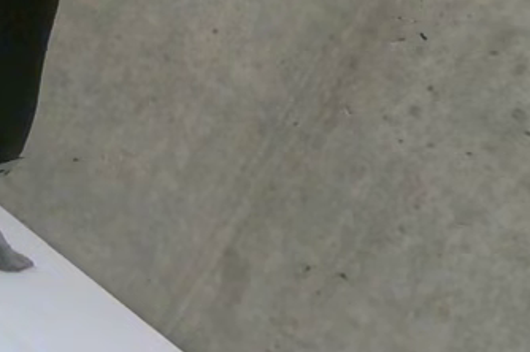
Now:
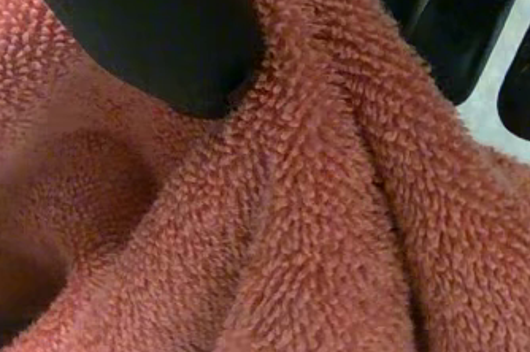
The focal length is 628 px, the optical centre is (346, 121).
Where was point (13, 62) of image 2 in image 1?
out of view
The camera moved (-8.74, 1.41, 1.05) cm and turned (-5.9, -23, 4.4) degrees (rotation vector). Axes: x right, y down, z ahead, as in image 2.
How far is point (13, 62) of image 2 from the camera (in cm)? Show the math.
In image 1: out of view, so can't triangulate
Estimated depth ≈ 8.0 cm
